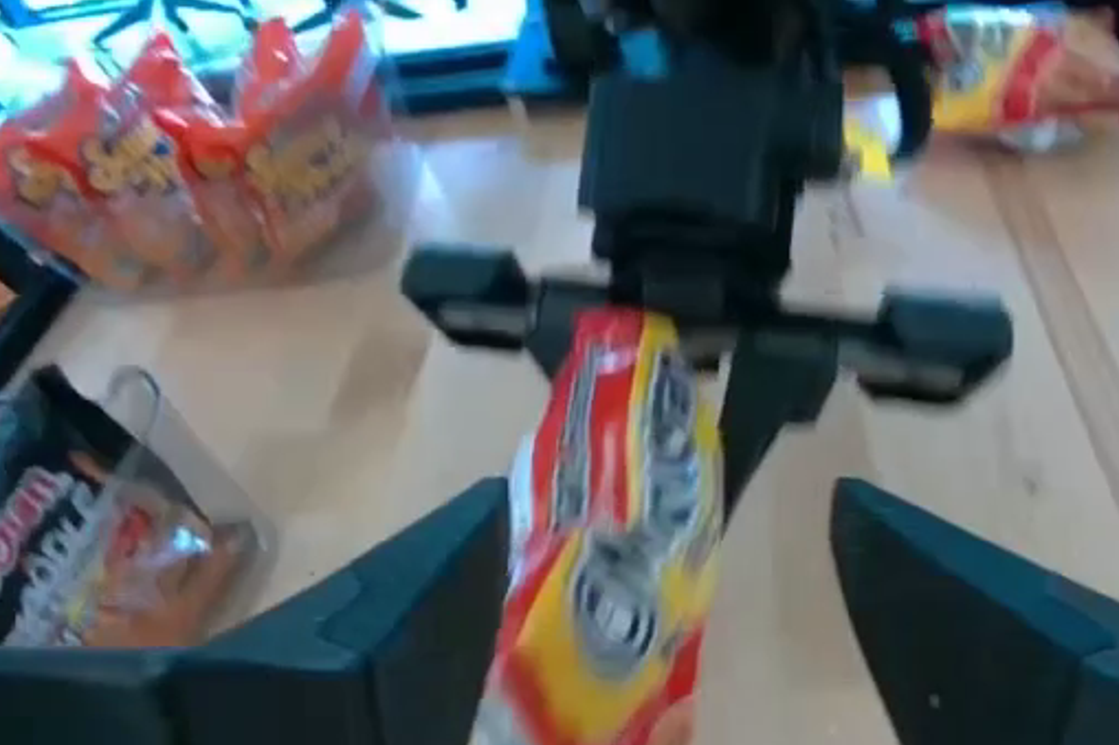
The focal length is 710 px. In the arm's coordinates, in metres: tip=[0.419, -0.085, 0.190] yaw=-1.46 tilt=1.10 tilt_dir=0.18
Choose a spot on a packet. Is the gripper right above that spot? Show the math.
Packet: at (56, 552)
Going straight down, the gripper lands at: (683, 631)
Offset right in the image: about -0.237 m
Offset up in the image: about 0.072 m
Image right, in the arm's axes = (cos(yaw), sin(yaw)) = (cos(-1.46), sin(-1.46)) = (0.111, -0.994)
Image up, in the arm's axes = (-sin(yaw), cos(yaw)) = (0.994, 0.111)
Move = offset right * image right + offset up * image up = -0.237 * (0.111, -0.994) + 0.072 * (0.994, 0.111) = (0.045, 0.244) m
Target = tip + move = (0.419, -0.085) + (0.045, 0.244) = (0.464, 0.159) m
Distance to move = sqrt(0.045^2 + 0.244^2) = 0.248 m
Lined up (within 0.02 m)? 0.248 >= 0.02, so no
